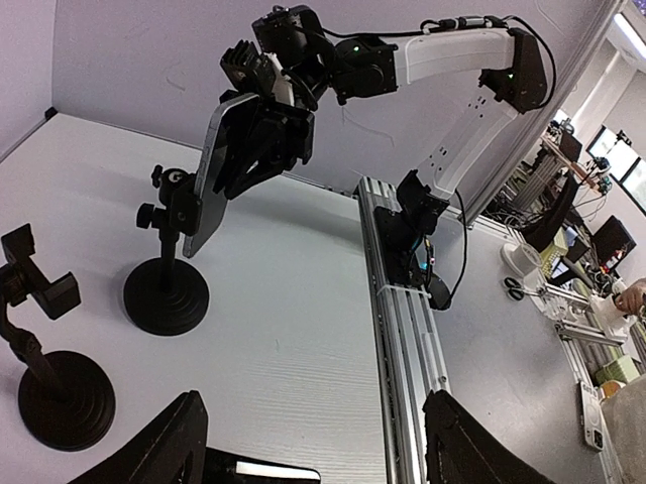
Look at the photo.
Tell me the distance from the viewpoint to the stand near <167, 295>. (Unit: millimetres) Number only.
395

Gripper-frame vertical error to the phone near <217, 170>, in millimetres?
up by 23

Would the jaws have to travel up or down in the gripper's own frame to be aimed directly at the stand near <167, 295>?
down

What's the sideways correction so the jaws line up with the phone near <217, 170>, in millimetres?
left by 75

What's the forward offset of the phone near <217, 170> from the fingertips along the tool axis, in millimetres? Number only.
194

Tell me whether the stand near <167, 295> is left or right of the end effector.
left

